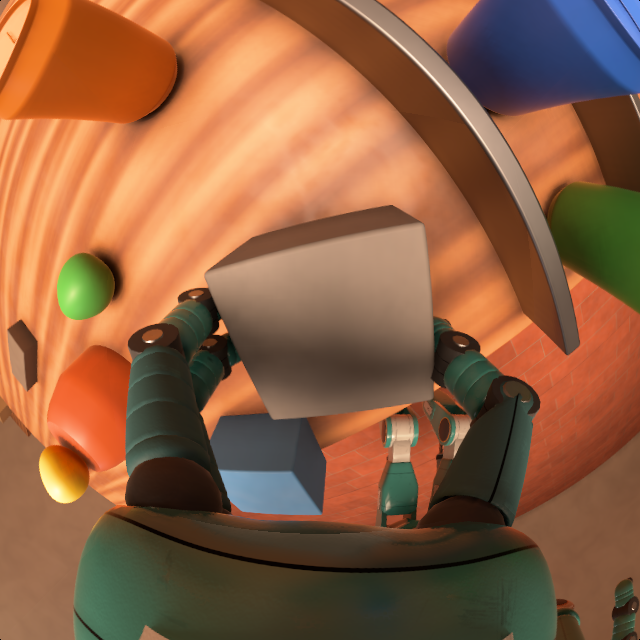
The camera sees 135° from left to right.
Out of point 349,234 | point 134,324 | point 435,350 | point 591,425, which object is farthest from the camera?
point 591,425

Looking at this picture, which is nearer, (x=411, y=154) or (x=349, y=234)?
(x=349, y=234)

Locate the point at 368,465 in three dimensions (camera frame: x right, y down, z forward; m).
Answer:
(0.310, 0.929, 1.551)

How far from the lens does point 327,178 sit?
0.130 m

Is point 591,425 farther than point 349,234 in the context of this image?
Yes

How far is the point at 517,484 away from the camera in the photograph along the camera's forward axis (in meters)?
0.044

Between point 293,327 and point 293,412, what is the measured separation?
48 millimetres

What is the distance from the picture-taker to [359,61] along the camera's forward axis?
8.6 centimetres

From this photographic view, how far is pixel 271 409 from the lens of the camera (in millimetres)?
125

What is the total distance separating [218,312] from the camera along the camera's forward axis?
0.356 feet

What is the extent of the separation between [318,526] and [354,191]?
14.2 cm

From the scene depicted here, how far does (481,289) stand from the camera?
0.151m

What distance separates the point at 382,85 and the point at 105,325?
0.268 m

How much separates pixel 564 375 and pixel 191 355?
72.80 inches

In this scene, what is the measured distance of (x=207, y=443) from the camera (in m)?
0.073

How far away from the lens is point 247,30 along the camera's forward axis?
0.285 ft

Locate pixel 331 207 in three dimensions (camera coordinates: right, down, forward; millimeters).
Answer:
(6, -60, 138)

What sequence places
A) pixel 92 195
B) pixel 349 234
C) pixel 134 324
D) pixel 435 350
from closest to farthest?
pixel 349 234
pixel 435 350
pixel 92 195
pixel 134 324

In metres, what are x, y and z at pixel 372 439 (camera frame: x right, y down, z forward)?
(0.296, 0.674, 1.416)

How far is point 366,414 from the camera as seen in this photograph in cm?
20.8

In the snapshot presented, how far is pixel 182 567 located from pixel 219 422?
217 mm

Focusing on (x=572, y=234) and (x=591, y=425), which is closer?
(x=572, y=234)

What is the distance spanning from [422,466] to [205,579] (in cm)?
192.3
